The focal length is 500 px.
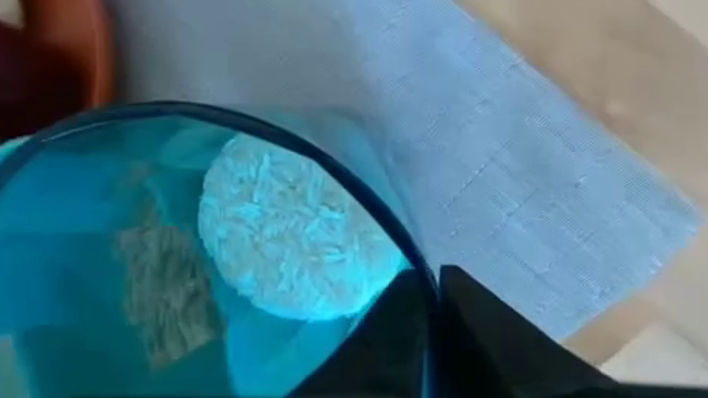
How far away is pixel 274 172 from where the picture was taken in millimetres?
199

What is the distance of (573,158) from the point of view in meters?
0.217

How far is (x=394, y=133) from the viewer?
239mm

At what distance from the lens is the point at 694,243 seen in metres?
0.208

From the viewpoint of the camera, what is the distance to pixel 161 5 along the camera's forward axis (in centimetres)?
26.5

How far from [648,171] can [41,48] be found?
290 millimetres

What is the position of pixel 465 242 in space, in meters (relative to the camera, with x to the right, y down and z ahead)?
(0.053, 0.021, 0.238)

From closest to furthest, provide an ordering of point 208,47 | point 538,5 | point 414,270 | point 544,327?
point 414,270, point 538,5, point 544,327, point 208,47

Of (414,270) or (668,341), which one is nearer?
(414,270)

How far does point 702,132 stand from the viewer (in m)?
0.200

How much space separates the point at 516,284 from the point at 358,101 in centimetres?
11.5

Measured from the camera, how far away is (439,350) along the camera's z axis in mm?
89

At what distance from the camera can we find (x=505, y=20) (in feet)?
0.706

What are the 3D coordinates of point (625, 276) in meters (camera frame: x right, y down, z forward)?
(0.122, 0.035, 0.219)

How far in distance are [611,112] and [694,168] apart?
0.135ft

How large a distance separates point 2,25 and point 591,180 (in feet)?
0.915

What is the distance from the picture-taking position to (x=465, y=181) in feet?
0.765

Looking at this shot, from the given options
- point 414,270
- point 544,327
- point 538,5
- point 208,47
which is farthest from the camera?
point 208,47

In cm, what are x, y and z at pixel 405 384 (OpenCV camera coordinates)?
(0.6, 2.2, 5.8)

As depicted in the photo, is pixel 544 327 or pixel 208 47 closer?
pixel 544 327

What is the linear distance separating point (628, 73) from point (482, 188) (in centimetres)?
7.7

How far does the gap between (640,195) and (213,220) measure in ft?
0.593

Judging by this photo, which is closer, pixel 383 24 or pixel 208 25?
pixel 383 24
